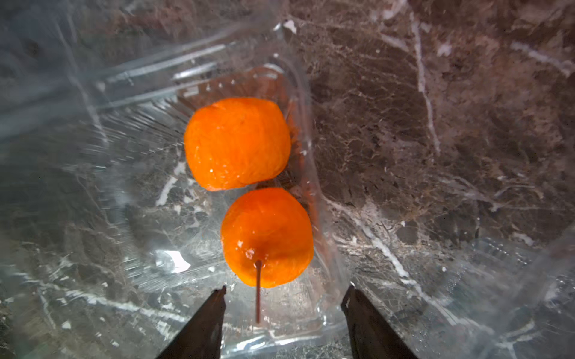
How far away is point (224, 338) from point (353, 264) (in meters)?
0.123

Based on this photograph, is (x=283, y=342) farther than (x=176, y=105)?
Yes

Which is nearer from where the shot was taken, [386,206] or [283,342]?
[386,206]

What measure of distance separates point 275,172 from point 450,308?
6.70 inches

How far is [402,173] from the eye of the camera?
0.474 ft

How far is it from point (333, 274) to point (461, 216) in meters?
0.102

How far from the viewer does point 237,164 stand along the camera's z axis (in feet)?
0.339

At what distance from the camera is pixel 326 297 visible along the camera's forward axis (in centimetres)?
16.1

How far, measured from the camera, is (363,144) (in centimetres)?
14.3

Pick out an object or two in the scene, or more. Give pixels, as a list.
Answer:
- clear container [315, 185]

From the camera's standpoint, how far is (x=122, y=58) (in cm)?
14.4

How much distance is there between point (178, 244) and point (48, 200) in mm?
111

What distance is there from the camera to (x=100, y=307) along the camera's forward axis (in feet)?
0.569

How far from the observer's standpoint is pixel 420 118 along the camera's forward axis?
5.46 inches

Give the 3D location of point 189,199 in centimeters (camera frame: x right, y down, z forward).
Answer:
(-7.4, 1.1, 15.6)

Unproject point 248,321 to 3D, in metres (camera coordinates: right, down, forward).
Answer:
(-0.030, 0.106, 0.168)

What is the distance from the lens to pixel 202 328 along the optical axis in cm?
6.9

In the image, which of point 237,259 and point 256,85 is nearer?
point 237,259
